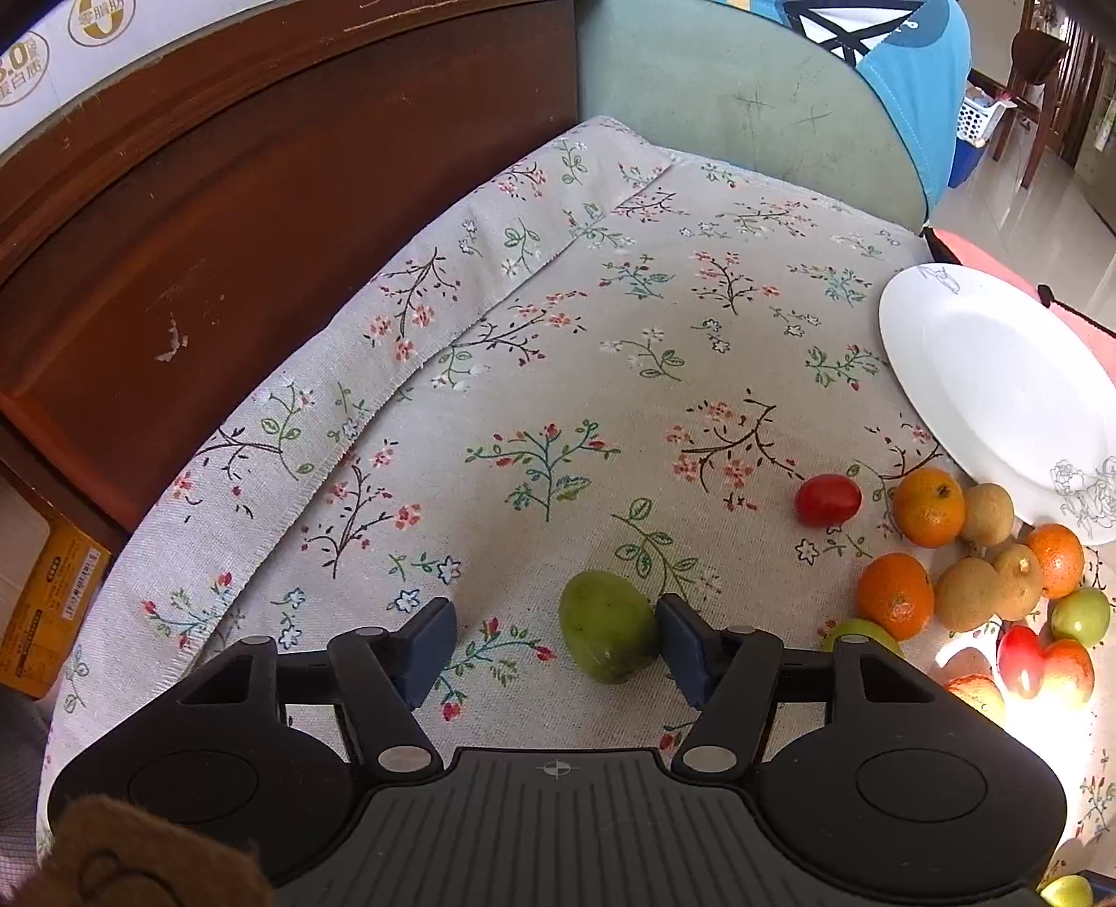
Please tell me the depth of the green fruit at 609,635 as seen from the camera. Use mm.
~144 millimeters
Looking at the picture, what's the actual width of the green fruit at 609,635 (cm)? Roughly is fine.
~3 centimeters
